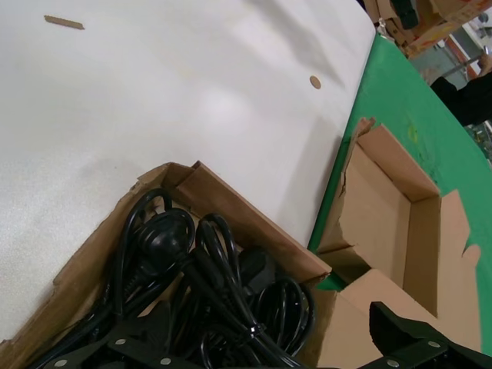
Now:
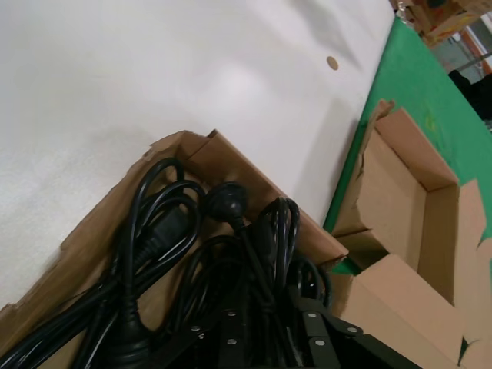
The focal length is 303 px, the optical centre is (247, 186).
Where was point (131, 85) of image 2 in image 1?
[120, 117]
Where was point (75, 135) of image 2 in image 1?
[67, 169]
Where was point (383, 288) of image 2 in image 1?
[367, 302]
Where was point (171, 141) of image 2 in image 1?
[157, 173]
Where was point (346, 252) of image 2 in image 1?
[329, 270]
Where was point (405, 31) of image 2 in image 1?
[386, 47]
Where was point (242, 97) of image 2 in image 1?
[227, 121]
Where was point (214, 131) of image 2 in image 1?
[198, 162]
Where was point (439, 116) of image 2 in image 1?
[421, 127]
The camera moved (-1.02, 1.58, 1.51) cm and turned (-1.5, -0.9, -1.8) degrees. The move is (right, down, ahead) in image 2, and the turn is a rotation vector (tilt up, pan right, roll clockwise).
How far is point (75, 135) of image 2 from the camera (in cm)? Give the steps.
Same point in image 1: (67, 169)
Lens distortion: small
Corrected for the turn = (67, 169) rotated by (1.5, 0.9, 1.8) degrees = (74, 156)
Parallax in y = 156 - 135 = 21 px
Pixels from centre = 156 - 186 = -30 px
Depth = (focal length * move down - pixels from centre * move ahead) / parallax = (303 * 1.58 - (-30) * 1.51) / 21 = (478.74 - (-45.3)) / 21 = 524.04 / 21 = 25.0 cm
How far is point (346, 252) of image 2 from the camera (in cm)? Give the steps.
Same point in image 1: (329, 270)
Lens distortion: small
Corrected for the turn = (329, 270) rotated by (1.5, 0.9, 1.8) degrees = (331, 264)
Parallax in x = 331 - 346 = -15 px
Pixels from centre = 331 - 247 = 84 px
Depth = (focal length * move right - pixels from centre * move ahead) / parallax = (303 * (-1.02) - 84 * 1.51) / (-15) = (-309.06 - 126.84) / (-15) = -435.9 / (-15) = 29.1 cm
